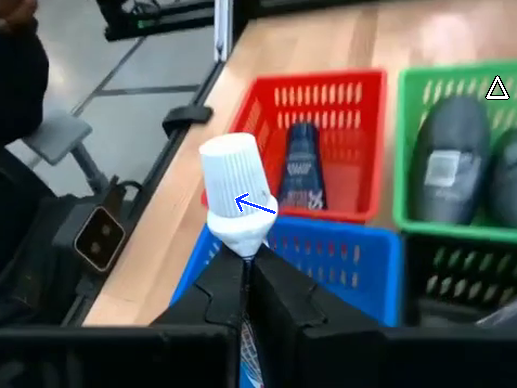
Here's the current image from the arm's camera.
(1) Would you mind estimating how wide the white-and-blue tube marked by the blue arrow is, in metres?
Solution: 0.017 metres
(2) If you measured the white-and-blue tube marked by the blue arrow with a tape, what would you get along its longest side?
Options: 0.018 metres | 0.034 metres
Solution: 0.034 metres
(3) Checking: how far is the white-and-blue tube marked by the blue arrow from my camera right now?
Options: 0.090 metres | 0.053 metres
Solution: 0.090 metres
